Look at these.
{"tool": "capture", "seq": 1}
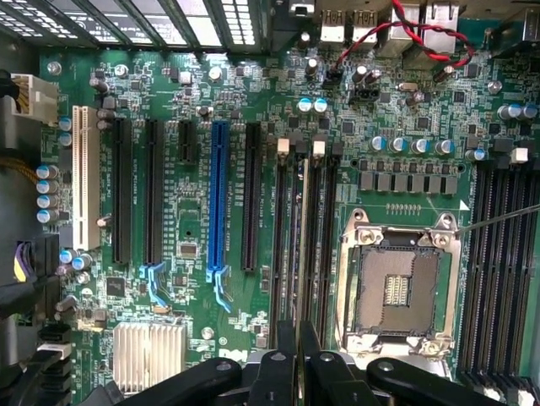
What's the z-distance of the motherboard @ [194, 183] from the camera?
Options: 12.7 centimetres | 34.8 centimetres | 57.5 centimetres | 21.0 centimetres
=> 21.0 centimetres
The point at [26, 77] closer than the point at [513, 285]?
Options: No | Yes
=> Yes
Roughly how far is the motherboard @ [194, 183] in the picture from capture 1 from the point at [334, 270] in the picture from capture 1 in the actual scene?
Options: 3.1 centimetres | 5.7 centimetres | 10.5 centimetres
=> 10.5 centimetres
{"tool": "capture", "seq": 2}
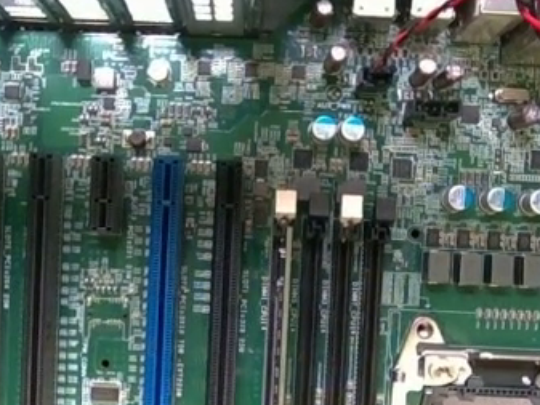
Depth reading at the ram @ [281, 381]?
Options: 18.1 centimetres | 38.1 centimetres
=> 18.1 centimetres
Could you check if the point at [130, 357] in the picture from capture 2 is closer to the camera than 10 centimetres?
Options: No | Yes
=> No
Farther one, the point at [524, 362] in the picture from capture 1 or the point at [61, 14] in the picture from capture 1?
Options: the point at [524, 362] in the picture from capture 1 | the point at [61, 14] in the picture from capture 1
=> the point at [524, 362] in the picture from capture 1
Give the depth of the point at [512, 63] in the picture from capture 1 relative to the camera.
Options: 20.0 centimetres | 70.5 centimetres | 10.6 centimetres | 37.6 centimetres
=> 20.0 centimetres
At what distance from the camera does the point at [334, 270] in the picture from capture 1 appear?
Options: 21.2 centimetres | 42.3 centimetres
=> 21.2 centimetres
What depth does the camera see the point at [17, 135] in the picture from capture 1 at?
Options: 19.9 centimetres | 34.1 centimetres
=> 19.9 centimetres
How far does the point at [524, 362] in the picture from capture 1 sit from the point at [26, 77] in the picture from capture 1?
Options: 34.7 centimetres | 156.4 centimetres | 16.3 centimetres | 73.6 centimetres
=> 34.7 centimetres
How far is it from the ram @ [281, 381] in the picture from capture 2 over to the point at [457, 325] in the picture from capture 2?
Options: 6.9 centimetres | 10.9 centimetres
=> 6.9 centimetres
